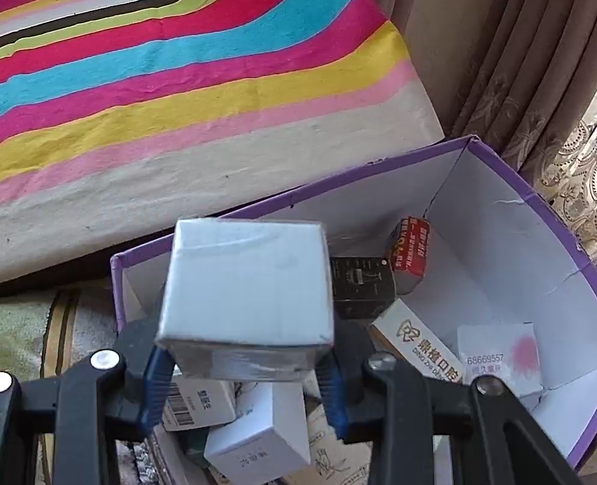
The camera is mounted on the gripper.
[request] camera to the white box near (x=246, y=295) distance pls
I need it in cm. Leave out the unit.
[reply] 8.1
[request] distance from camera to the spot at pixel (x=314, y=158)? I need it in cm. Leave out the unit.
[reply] 25.0
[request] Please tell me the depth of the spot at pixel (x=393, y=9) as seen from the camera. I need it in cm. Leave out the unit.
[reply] 58.4
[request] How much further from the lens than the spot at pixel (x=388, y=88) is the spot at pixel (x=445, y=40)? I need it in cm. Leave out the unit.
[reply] 42.1
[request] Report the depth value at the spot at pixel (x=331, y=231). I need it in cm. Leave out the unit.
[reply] 28.8
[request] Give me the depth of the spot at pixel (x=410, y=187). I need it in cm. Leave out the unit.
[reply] 29.9
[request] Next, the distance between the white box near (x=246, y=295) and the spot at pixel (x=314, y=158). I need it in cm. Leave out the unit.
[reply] 18.4
